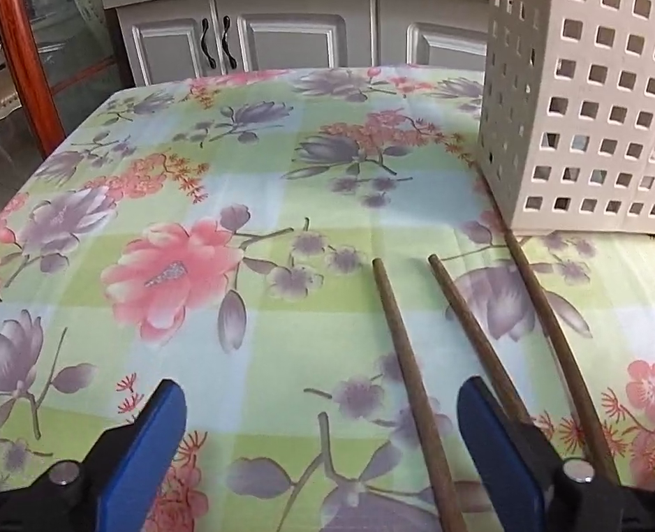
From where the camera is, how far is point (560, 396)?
14.8 cm

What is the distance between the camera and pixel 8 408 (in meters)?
0.152

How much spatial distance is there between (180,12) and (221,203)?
2.892ft

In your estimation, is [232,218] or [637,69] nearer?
[637,69]

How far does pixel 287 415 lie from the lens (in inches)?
6.00

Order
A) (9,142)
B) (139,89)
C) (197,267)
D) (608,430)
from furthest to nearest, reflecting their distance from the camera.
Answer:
(9,142) > (139,89) > (197,267) > (608,430)

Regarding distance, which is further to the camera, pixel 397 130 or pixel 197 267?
pixel 397 130

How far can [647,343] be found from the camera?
0.524 feet

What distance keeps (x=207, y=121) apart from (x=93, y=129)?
0.432ft

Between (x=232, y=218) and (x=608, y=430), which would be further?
(x=232, y=218)

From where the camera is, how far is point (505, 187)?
0.697 feet

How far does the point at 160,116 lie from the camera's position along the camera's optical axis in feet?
1.196

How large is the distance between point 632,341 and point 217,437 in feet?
0.609

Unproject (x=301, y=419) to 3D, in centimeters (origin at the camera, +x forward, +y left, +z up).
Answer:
(15.1, 1.0, -5.6)

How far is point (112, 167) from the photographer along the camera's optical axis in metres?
0.302

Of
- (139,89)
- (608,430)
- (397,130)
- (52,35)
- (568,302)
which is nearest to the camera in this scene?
(608,430)

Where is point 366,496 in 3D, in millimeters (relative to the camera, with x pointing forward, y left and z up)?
(129, -13, -77)

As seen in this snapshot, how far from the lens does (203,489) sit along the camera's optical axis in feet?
0.432

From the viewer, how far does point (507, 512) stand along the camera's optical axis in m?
0.074

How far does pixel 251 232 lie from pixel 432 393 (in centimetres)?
12.9

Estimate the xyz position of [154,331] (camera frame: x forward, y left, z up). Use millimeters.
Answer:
(184, 79, -29)

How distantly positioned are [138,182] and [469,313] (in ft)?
0.765
